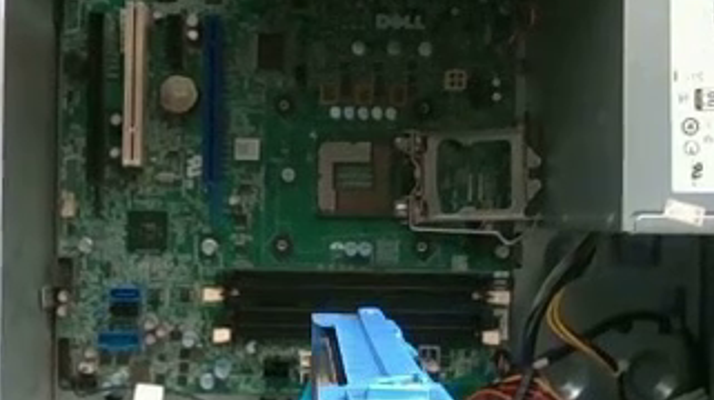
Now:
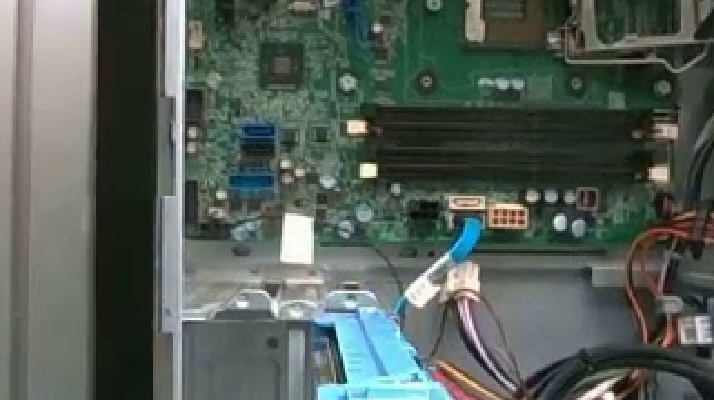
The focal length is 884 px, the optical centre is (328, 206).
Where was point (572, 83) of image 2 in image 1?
[418, 246]
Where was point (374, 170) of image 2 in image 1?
[227, 333]
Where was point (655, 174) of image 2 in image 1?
[486, 339]
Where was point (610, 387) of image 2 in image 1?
out of view
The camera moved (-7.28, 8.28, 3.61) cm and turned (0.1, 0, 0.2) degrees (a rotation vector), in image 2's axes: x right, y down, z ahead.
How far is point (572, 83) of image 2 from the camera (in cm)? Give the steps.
Match in image 1: (418, 246)
Lens distortion: small
With the camera's turn undone = (418, 246) rotated by (-0.1, 0, -0.2) degrees = (418, 247)
Parallax in y = 247 − 83 = 164 px
Pixels from centre = 247 − 206 = 41 px
Depth = (focal length × move down − pixels from centre × move ahead) / parallax = (884 × 8.28 − 41 × 3.61) / 164 = (7319.52 − 148.01) / 164 = 7171.51 / 164 = 43.7 cm
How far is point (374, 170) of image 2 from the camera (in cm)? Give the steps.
Match in image 1: (227, 333)
Lens distortion: small
With the camera's turn undone = (227, 333) rotated by (-0.1, 0, -0.2) degrees = (227, 335)
Parallax in y = 335 − 170 = 165 px
Pixels from centre = 335 − 206 = 129 px
Depth = (focal length × move down − pixels from centre × move ahead) / parallax = (884 × 8.28 − 129 × 3.61) / 165 = (7319.52 − 465.69) / 165 = 6853.83 / 165 = 41.5 cm
